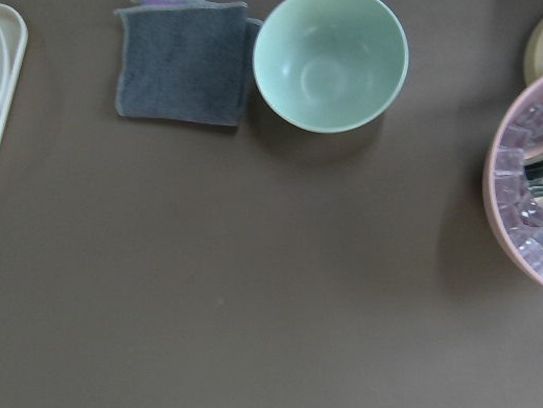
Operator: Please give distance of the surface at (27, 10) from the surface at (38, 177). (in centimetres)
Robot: 18.4 cm
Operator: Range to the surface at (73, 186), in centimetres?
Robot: 49.6 cm
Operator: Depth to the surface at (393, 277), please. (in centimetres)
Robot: 44.4 cm
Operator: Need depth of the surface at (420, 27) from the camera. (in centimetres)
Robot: 47.5 cm
